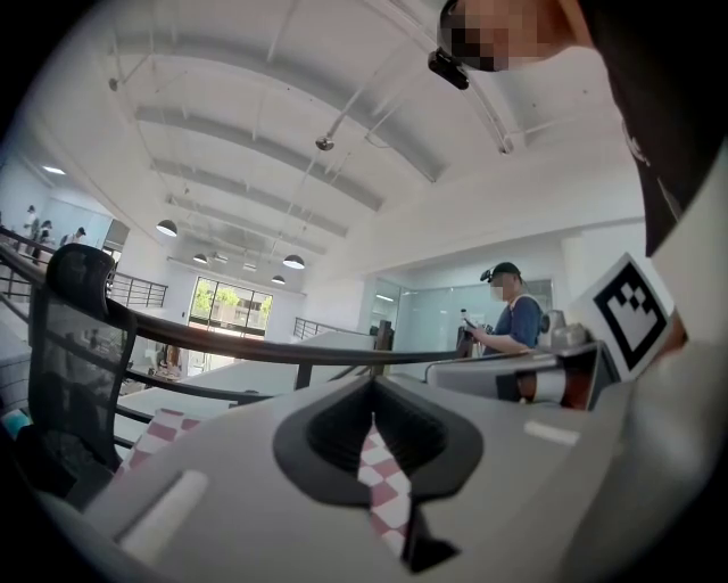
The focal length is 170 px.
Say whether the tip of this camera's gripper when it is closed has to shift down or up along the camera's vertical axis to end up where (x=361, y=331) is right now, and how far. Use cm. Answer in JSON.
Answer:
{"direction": "down", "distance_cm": 87.3}

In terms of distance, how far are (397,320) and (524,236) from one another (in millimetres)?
3552

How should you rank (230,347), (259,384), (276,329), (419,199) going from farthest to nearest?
(276,329)
(419,199)
(259,384)
(230,347)

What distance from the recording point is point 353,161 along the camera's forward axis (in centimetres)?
257.6

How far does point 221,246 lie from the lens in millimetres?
4791

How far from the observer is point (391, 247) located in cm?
314.5

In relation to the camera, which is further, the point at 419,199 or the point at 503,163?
the point at 419,199

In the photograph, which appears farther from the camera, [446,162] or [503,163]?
[446,162]

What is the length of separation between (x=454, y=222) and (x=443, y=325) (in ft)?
8.465

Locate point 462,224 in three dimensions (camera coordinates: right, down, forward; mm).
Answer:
(1279, -906, 2077)

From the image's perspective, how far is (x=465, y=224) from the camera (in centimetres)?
203.8

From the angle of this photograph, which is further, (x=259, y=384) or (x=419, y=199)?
(x=419, y=199)

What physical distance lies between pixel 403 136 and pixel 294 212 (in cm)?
302.9

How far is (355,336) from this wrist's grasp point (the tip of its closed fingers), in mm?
2482

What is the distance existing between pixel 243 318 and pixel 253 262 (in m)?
2.001

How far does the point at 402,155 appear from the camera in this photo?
2.043 metres

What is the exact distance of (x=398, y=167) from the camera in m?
2.561

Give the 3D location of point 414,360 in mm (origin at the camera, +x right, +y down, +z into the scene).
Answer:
(305, 454, 1062)

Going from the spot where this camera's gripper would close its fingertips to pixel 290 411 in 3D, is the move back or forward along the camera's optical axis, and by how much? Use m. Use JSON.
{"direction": "back", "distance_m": 0.052}

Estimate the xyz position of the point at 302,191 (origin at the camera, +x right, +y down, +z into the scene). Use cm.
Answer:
(-145.5, -219.2, 332.3)

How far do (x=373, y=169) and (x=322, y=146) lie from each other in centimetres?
149.1

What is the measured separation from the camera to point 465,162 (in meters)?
2.072

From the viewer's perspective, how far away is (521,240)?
1544mm

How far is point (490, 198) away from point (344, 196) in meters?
2.796

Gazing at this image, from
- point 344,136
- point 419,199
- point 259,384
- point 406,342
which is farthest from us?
point 406,342

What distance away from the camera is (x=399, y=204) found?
3152 mm

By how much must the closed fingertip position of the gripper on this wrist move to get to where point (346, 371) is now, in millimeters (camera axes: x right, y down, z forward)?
(-340, 1171, 2346)
